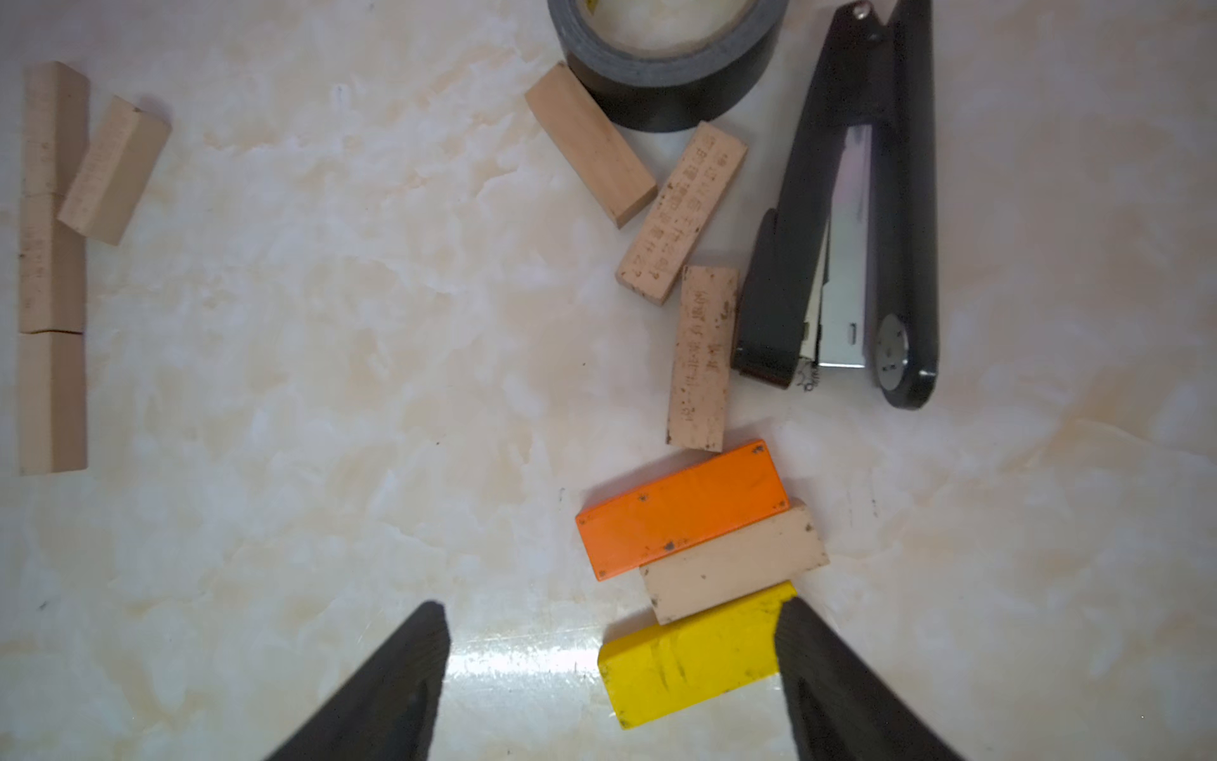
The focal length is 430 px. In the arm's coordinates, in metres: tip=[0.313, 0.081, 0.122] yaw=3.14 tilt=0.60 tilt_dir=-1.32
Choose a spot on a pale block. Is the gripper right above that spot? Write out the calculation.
Pale block: at (734, 565)
Going straight down, the gripper lands at: (642, 531)
Gap right in the image ~ 0.039 m
Gap up in the image ~ -0.012 m
Image right, in the arm's axes = (cos(yaw), sin(yaw)) = (cos(3.14), sin(3.14)) = (-1.000, 0.002)
Image up, in the arm's axes = (-sin(yaw), cos(yaw)) = (-0.002, -1.000)
Move = gap right * image right + gap up * image up = 0.039 * (-1.000, 0.002) + (-0.012) * (-0.002, -1.000) = (-0.039, 0.012) m
Target = tip + move = (0.313, 0.081) + (-0.039, 0.012) = (0.274, 0.093) m
Distance to move = sqrt((-0.039)**2 + 0.012**2) = 0.041 m
Lined up (within 0.02 m)? 0.041 >= 0.02, so no
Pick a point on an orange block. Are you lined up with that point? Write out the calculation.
Orange block: at (681, 510)
Going straight down, the gripper lands at: (642, 531)
Gap right in the image ~ 0.017 m
Gap up in the image ~ 0.009 m
Image right, in the arm's axes = (cos(yaw), sin(yaw)) = (cos(3.14), sin(3.14)) = (-1.000, 0.002)
Image up, in the arm's axes = (-sin(yaw), cos(yaw)) = (-0.002, -1.000)
Move = gap right * image right + gap up * image up = 0.017 * (-1.000, 0.002) + 0.009 * (-0.002, -1.000) = (-0.017, -0.009) m
Target = tip + move = (0.313, 0.081) + (-0.017, -0.009) = (0.296, 0.072) m
Distance to move = sqrt((-0.017)**2 + (-0.009)**2) = 0.019 m
Lined up (within 0.02 m)? 0.019 < 0.02, so yes
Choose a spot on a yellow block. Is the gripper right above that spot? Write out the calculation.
Yellow block: at (690, 665)
Going straight down, the gripper lands at: (642, 531)
Gap right in the image ~ 0.020 m
Gap up in the image ~ -0.051 m
Image right, in the arm's axes = (cos(yaw), sin(yaw)) = (cos(3.14), sin(3.14)) = (-1.000, 0.002)
Image up, in the arm's axes = (-sin(yaw), cos(yaw)) = (-0.002, -1.000)
Move = gap right * image right + gap up * image up = 0.020 * (-1.000, 0.002) + (-0.051) * (-0.002, -1.000) = (-0.020, 0.051) m
Target = tip + move = (0.313, 0.081) + (-0.020, 0.051) = (0.293, 0.132) m
Distance to move = sqrt((-0.020)**2 + 0.051**2) = 0.055 m
Lined up (within 0.02 m)? 0.055 >= 0.02, so no
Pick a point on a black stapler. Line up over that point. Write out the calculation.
Black stapler: at (855, 217)
Going straight down, the gripper lands at: (642, 531)
Gap right in the image ~ 0.087 m
Gap up in the image ~ 0.121 m
Image right, in the arm's axes = (cos(yaw), sin(yaw)) = (cos(3.14), sin(3.14)) = (-1.000, 0.002)
Image up, in the arm's axes = (-sin(yaw), cos(yaw)) = (-0.002, -1.000)
Move = gap right * image right + gap up * image up = 0.087 * (-1.000, 0.002) + 0.121 * (-0.002, -1.000) = (-0.087, -0.121) m
Target = tip + move = (0.313, 0.081) + (-0.087, -0.121) = (0.226, -0.040) m
Distance to move = sqrt((-0.087)**2 + (-0.121)**2) = 0.149 m
Lined up before moving (within 0.02 m)? 0.149 >= 0.02, so no
